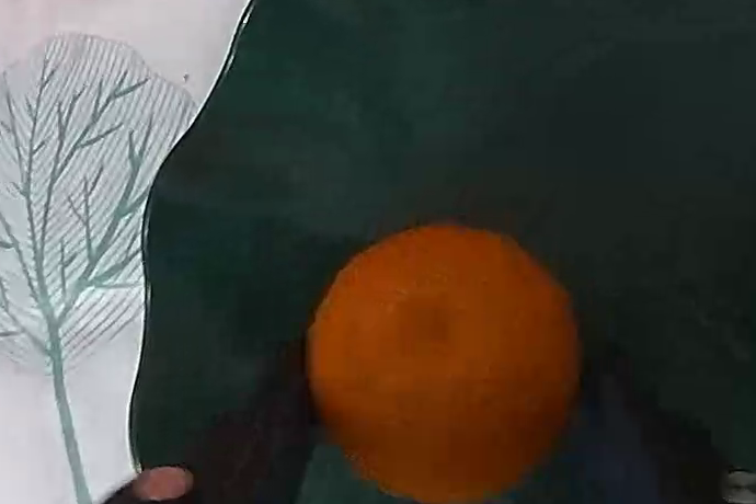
The physical width of the orange comes out to 4.5 cm.
Between the dark green scalloped plate and the orange, the one closer to the camera is the orange.
The distance from the orange @ column 445, row 353 to the dark green scalloped plate @ column 585, row 36 is 7.6 cm.
